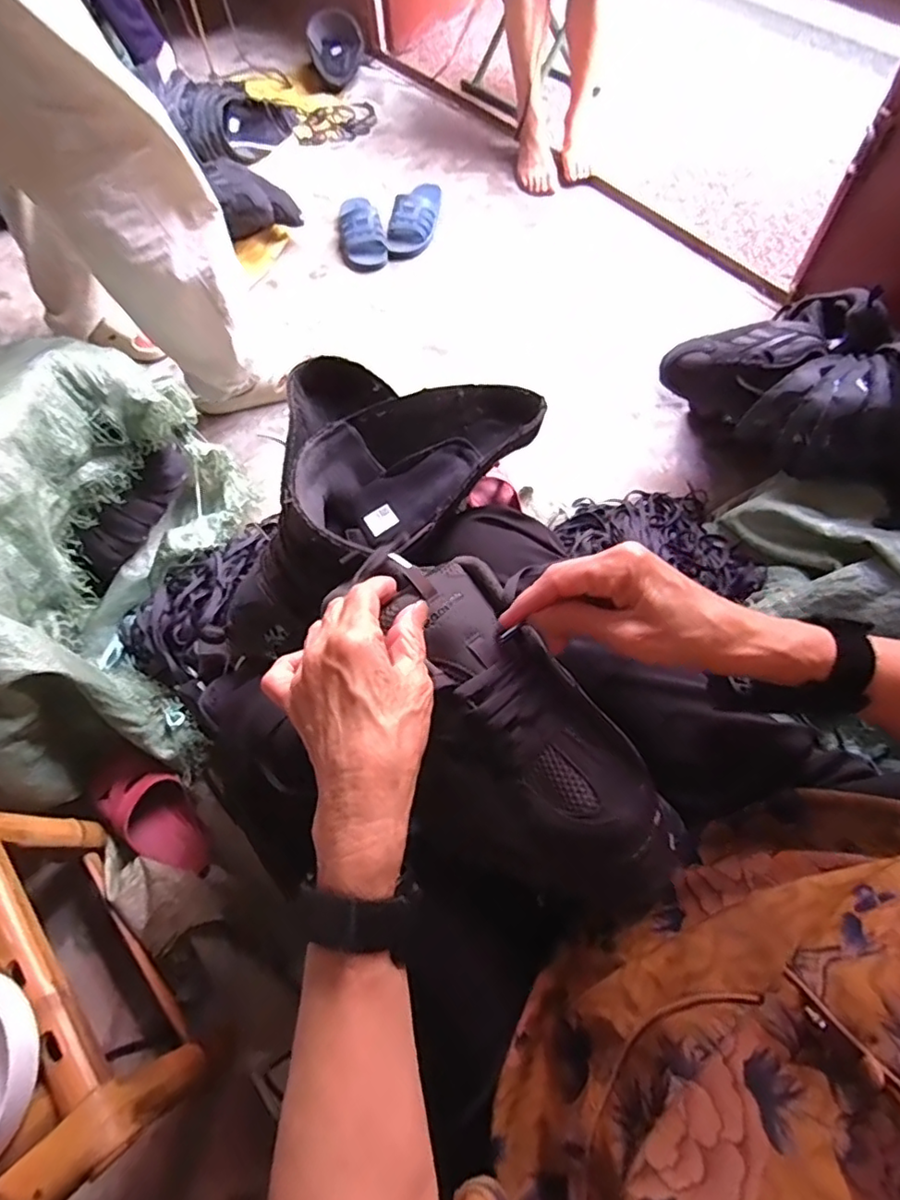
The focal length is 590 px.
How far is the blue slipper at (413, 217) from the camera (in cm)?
132.4
